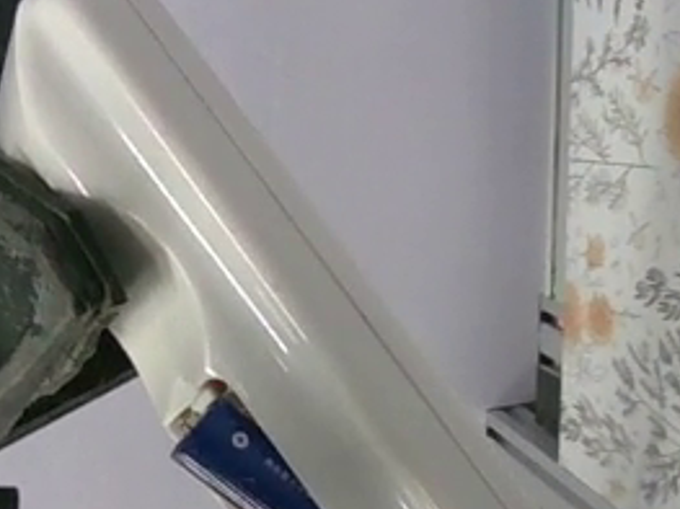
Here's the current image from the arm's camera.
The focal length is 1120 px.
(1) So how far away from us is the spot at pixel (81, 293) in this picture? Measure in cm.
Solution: Roughly 14.2 centimetres
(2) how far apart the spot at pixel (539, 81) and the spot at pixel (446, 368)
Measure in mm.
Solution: Roughly 202 millimetres
